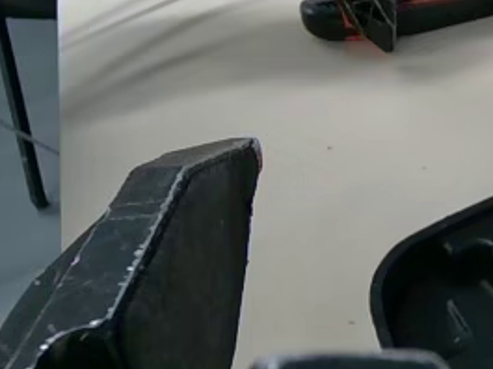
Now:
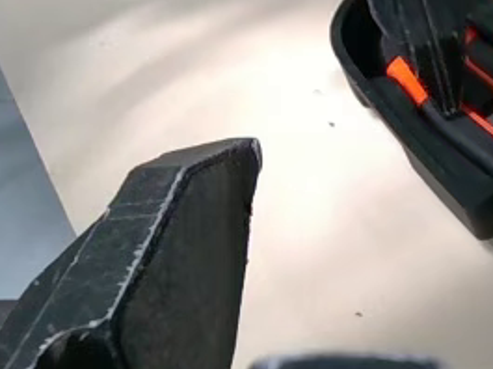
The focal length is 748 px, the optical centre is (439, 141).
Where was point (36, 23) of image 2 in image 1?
[108, 182]
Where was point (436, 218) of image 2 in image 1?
out of view
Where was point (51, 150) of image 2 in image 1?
hidden
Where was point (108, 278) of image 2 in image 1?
on the gripper
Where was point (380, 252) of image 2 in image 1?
out of view
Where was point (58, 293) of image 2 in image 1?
on the gripper
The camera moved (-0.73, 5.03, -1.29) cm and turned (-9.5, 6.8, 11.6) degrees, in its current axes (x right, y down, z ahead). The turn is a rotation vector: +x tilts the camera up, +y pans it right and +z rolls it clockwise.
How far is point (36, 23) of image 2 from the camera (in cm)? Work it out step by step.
In image 1: (108, 182)
Lens distortion: small
Corrected for the turn = (108, 182) rotated by (9.5, -6.8, -11.6) degrees = (0, 136)
Disparity in y = 136 − 23 = 113 px
Pixels from centre = 136 − 141 = -5 px
Depth = (focal length × move down − pixels from centre × move ahead) ÷ disparity = (748 × 5.03 − (-5) × (-1.29)) ÷ 113 = (3762.44 − 6.45) ÷ 113 = 3755.99 ÷ 113 = 33.2 cm
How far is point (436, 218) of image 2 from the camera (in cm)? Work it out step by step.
In image 1: out of view, so can't triangulate
Depth by eye ≈ 24.9 cm
